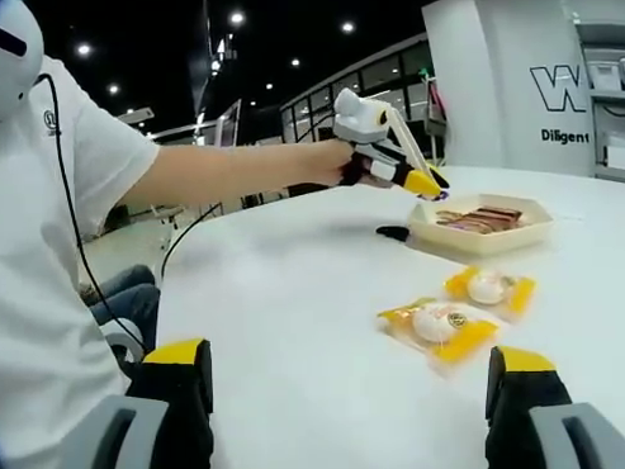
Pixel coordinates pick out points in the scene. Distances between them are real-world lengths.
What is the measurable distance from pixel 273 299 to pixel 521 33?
2949 millimetres

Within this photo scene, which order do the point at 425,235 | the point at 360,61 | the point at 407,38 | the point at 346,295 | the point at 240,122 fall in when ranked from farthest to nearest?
the point at 360,61, the point at 407,38, the point at 240,122, the point at 425,235, the point at 346,295

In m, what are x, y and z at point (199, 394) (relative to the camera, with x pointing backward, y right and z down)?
(-0.075, -0.041, 0.055)

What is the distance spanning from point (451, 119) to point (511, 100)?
2.211ft

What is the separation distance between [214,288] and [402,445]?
26.3 centimetres

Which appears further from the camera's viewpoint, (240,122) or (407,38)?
(407,38)

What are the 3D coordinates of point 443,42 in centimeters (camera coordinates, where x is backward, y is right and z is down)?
(-194.2, 126.4, -195.3)

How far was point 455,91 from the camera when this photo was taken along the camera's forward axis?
2071 mm

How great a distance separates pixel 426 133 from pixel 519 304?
8.815 feet

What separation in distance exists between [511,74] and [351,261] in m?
2.701

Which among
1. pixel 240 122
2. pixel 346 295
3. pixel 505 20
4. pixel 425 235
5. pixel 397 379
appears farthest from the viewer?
pixel 505 20

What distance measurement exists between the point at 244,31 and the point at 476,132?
10.105 feet

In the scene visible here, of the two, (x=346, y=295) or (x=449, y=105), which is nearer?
(x=346, y=295)

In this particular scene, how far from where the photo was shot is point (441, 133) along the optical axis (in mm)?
2332

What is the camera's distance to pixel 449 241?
27.9 cm

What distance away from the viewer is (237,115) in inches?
33.92

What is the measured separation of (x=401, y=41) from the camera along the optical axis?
2972mm

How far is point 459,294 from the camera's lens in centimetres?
19.3

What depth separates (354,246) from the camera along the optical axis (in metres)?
0.357

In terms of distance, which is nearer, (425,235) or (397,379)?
(397,379)

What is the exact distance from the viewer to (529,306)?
0.509 ft

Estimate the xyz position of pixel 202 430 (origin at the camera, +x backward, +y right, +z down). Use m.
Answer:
(-0.062, -0.037, 0.062)

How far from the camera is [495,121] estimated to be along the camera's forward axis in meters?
1.844
